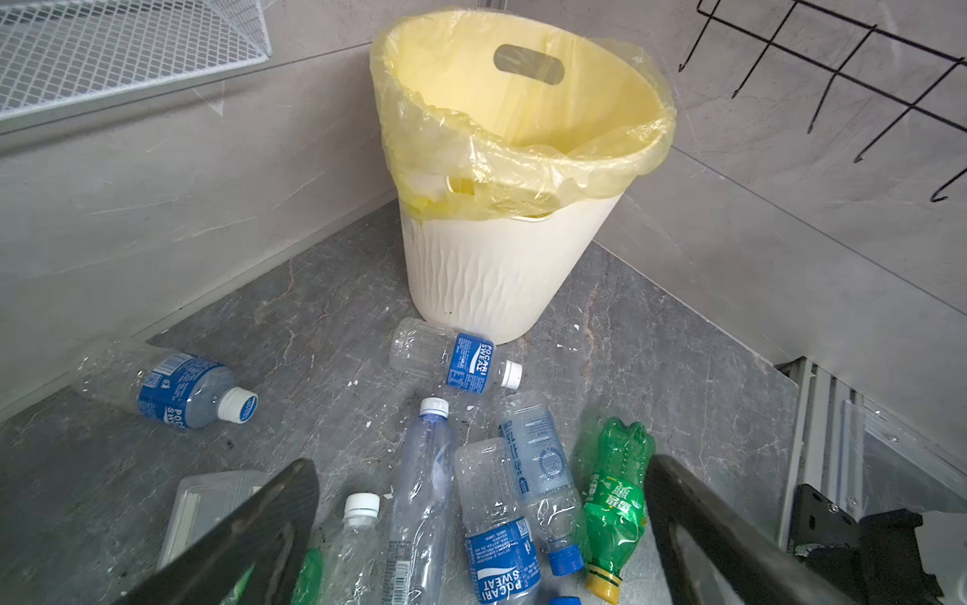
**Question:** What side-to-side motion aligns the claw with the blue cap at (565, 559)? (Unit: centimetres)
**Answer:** right by 8.1

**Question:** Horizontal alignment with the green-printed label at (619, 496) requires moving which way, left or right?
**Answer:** right

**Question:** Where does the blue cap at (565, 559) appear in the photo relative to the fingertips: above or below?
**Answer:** below

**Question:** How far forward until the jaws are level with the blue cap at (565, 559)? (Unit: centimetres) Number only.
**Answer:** 11.6

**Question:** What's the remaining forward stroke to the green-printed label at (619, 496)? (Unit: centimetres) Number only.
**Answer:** 15.6

